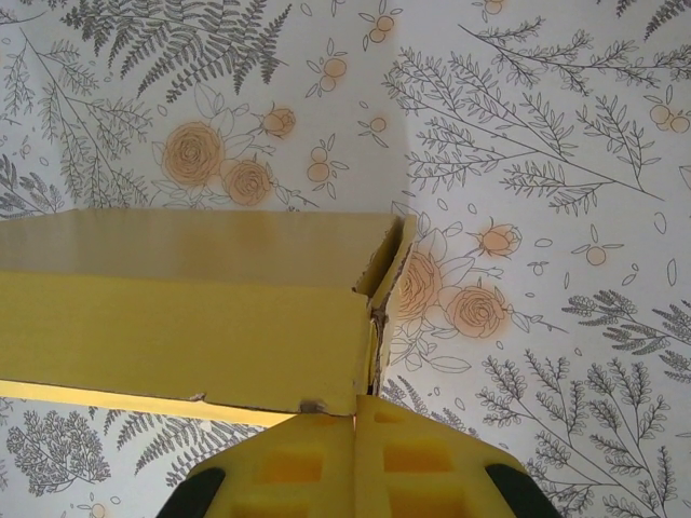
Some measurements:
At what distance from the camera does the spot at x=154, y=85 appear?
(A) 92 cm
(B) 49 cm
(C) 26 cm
(C) 26 cm
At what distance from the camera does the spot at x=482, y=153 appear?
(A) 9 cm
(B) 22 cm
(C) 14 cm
(B) 22 cm
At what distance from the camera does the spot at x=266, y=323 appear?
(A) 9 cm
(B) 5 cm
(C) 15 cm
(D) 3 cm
(A) 9 cm
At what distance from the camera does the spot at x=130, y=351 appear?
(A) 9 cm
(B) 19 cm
(A) 9 cm
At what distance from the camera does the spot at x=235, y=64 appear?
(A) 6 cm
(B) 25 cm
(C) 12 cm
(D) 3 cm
(B) 25 cm
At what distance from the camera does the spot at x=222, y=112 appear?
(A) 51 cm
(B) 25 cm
(B) 25 cm
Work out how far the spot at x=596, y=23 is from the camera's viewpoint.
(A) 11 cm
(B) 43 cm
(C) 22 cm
(C) 22 cm
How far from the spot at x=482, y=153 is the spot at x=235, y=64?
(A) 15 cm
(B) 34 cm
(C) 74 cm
(A) 15 cm
